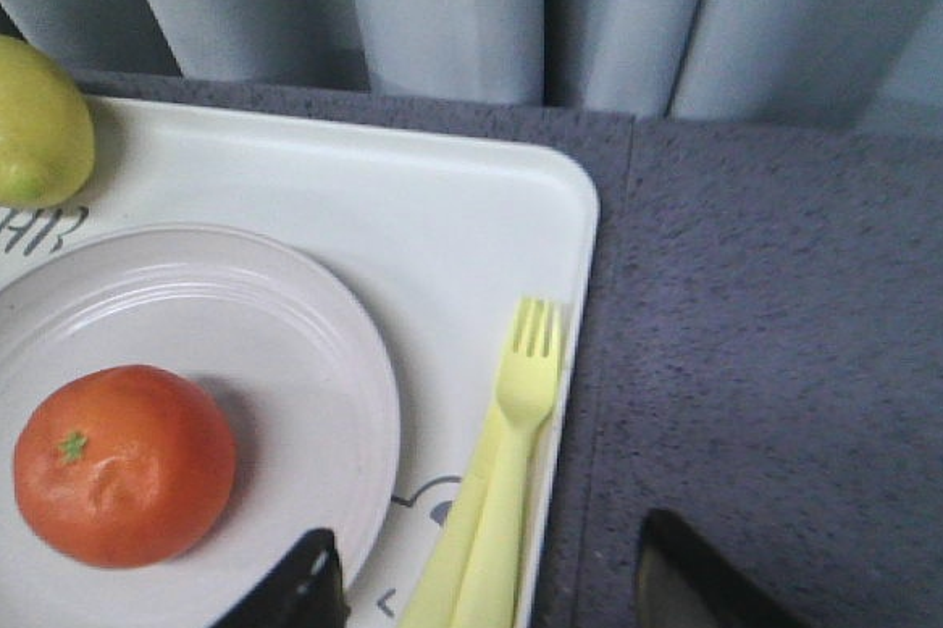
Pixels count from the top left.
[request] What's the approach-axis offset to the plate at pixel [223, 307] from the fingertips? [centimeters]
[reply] approx. 23.6 centimeters
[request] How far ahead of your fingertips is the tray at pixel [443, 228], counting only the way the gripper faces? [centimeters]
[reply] approx. 26.0 centimeters
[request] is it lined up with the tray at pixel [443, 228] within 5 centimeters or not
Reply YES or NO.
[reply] YES
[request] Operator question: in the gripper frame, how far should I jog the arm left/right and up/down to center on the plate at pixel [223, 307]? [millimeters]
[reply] 118 millimeters to the left, 29 millimeters down
